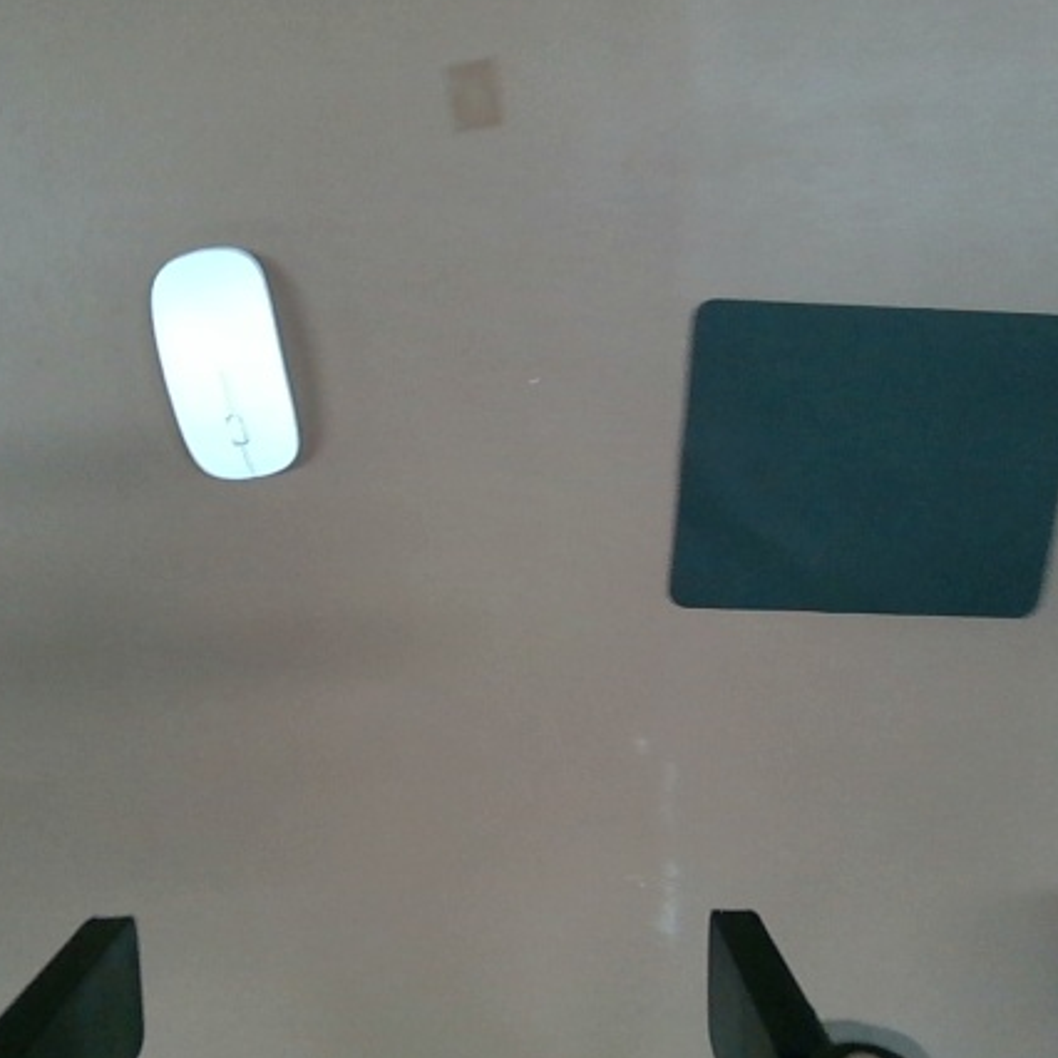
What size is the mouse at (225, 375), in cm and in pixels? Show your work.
Physical span ≈ 11.3 cm
Edges: (199, 252), (247, 478)
Span in the image = √((247 − 199)² + (478 − 252)²) = 231 px
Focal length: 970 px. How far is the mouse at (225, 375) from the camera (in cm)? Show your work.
Distance = focal length × physical span / span in the image = 970 × 11.3 / 231 = 47.5 cm
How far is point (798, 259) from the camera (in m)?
0.47
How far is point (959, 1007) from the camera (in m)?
0.61
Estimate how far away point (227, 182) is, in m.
0.46
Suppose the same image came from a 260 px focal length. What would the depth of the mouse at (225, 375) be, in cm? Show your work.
Distance = focal length × physical span / span in the image = 260 × 11.3 / 231 = 12.7 cm
